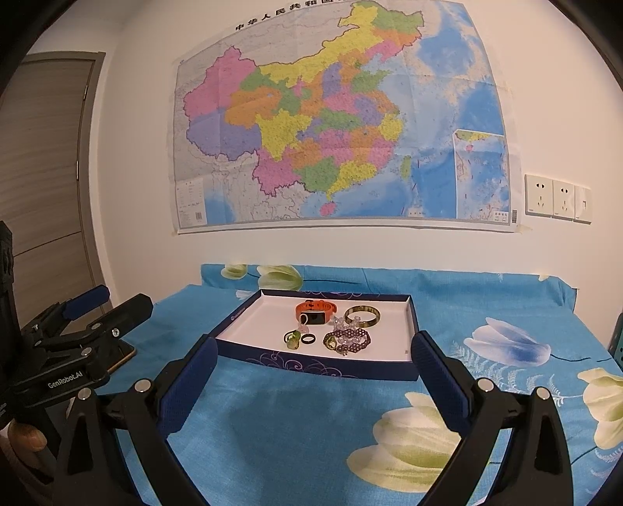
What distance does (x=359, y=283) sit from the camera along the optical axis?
506 millimetres

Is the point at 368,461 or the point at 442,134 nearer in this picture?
the point at 368,461

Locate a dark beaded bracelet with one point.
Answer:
(349, 339)

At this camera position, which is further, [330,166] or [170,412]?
[330,166]

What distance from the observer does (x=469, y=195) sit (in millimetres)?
396

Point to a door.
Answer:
(43, 187)

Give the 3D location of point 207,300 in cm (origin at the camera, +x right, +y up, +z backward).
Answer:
(-24.8, -7.3, -52.1)

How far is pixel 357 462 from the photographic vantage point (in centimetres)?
16.0

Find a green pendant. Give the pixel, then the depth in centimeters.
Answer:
[292, 339], 33.9 centimeters

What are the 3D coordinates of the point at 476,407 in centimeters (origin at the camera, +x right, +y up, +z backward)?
(5.3, -4.4, -5.4)

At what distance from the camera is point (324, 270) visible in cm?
54.1

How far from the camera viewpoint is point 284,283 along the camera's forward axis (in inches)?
22.53

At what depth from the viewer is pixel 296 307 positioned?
16.63 inches

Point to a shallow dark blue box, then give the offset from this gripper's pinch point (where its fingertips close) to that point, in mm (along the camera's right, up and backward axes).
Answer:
(312, 366), offset (-2, -84, -150)

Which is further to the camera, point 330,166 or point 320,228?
point 320,228

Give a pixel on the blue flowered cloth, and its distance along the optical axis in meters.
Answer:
(296, 420), 0.215 meters

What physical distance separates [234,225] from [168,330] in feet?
1.073

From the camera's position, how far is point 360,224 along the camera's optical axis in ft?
1.630

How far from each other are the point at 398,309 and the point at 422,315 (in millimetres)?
47

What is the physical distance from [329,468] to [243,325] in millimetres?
290

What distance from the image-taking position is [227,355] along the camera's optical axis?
0.320 meters

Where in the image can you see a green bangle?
(361, 315)

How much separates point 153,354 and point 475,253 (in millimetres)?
651
